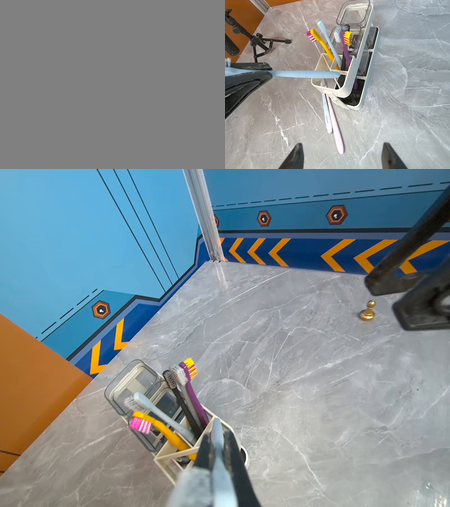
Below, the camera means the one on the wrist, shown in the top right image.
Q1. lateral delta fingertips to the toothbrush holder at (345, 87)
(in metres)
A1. Right 0.004 m

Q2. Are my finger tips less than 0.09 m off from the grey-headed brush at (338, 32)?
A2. Nope

